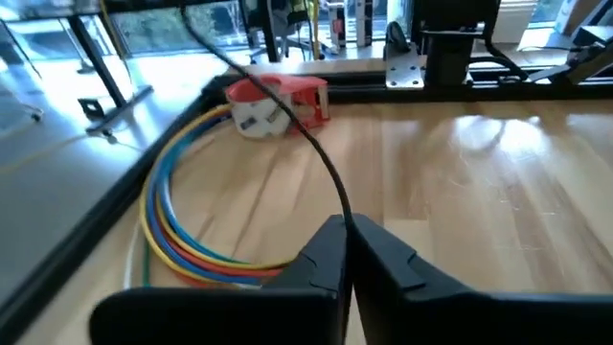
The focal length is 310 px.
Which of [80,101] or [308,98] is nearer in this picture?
[308,98]

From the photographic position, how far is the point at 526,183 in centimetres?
29.8

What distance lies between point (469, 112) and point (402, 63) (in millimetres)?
141

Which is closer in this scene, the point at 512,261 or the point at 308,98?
the point at 512,261

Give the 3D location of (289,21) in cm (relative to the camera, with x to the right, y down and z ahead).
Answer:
(-16.0, -125.2, 250.9)

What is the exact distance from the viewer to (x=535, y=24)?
268.7cm

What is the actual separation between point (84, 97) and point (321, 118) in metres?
3.288

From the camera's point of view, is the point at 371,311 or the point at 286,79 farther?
the point at 286,79

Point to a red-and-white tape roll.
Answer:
(273, 103)

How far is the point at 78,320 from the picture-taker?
243mm

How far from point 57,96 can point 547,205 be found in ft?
12.561

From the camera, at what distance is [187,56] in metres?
3.315

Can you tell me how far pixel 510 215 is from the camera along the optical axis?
272 millimetres

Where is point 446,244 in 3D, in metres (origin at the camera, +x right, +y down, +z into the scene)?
(0.115, 0.058, 0.257)

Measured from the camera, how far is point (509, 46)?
2519 millimetres

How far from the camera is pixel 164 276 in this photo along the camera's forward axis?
0.265 meters

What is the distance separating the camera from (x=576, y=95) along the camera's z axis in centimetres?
39.4

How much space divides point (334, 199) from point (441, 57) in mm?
248
